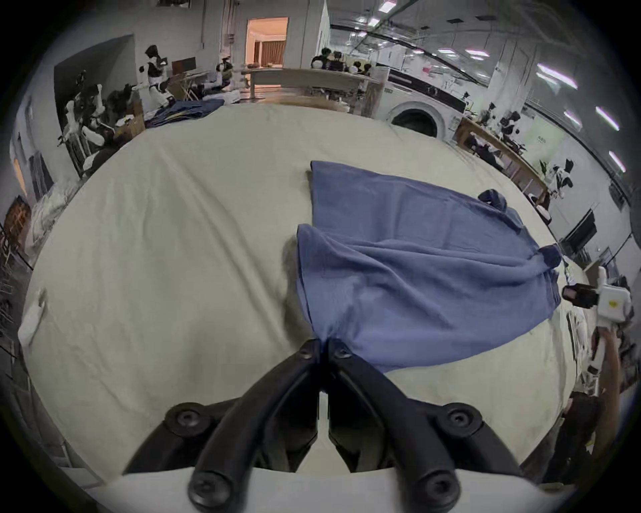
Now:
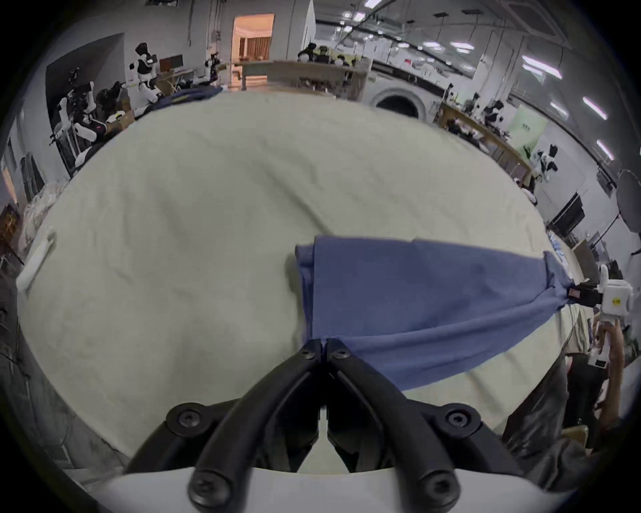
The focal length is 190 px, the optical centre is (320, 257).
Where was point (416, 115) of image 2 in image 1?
[434, 132]
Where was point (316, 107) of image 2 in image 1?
[324, 133]
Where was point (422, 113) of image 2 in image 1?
[441, 129]
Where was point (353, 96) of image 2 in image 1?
[368, 108]
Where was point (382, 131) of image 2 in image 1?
[401, 169]
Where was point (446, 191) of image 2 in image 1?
hidden
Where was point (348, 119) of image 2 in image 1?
[361, 151]
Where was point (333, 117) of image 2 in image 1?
[342, 150]
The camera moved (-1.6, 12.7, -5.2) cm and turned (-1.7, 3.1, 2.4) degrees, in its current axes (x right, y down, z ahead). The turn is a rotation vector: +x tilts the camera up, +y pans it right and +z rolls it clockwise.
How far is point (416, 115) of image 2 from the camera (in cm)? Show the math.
Same point in image 1: (434, 132)
Lens distortion: too large to triangulate
Depth by eye ≈ 103.4 cm
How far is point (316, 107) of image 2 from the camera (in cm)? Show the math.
Same point in image 1: (324, 133)
Lens distortion: too large to triangulate
Depth by eye ≈ 47.8 cm
